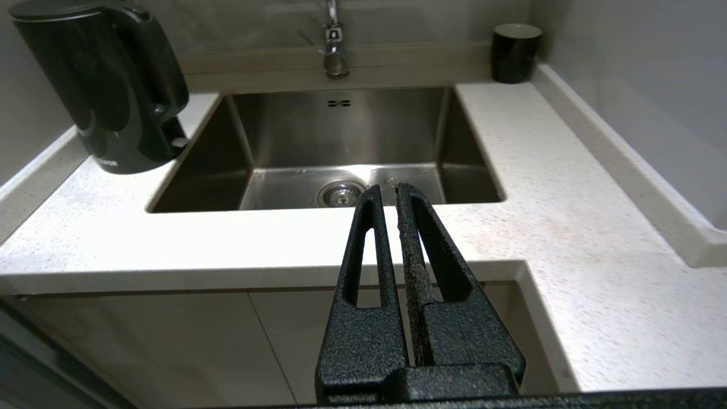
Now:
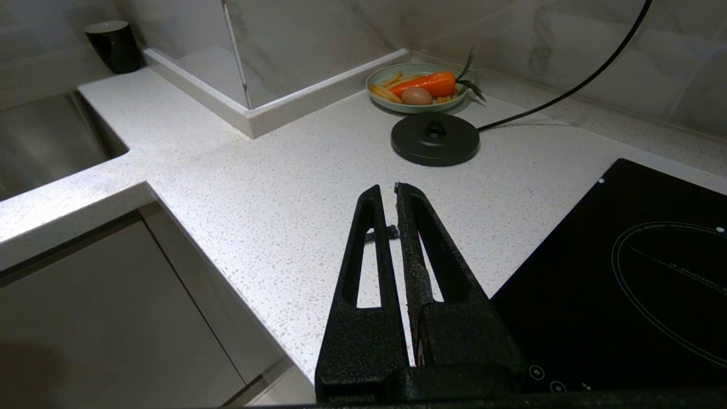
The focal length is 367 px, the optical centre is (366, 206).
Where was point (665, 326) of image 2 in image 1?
out of view
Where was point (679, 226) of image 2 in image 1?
out of view
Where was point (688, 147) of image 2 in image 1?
out of view
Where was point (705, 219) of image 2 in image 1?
out of view
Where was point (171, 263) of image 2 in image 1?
hidden
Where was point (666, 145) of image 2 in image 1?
out of view
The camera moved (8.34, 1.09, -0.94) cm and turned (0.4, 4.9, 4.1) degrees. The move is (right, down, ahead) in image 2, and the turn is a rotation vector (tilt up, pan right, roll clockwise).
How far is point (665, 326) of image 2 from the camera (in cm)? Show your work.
Match in image 1: out of view, so can't triangulate
Estimated depth ≈ 33.0 cm
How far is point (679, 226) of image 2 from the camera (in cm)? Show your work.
Match in image 1: out of view, so can't triangulate
Estimated depth ≈ 42.5 cm
